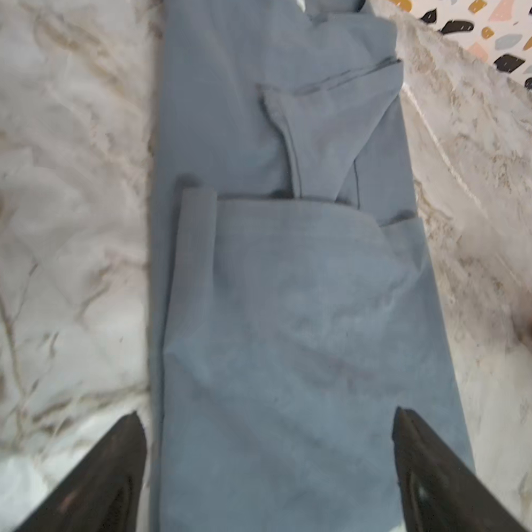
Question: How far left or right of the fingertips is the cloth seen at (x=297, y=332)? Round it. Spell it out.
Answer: two centimetres right

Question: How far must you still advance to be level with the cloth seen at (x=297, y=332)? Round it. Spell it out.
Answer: twelve centimetres

